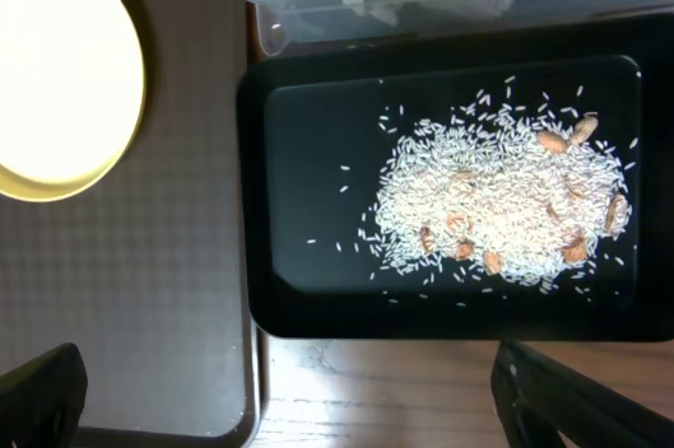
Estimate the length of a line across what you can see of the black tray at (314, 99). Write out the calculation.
Real span ≈ 19.8 cm
Edges: (465, 37), (465, 337)
Span in the image = 337 − 37 = 300 px
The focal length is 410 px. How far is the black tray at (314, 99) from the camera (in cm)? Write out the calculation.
Distance from the camera = focal length × real span / span in the image = 410 × 19.8 / 300 = 27.1 cm
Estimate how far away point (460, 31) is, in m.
0.269
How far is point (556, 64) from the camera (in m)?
0.269
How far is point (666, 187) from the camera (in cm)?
25.7
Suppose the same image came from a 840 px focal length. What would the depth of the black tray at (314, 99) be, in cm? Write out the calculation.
Distance from the camera = focal length × real span / span in the image = 840 × 19.8 / 300 = 55.4 cm
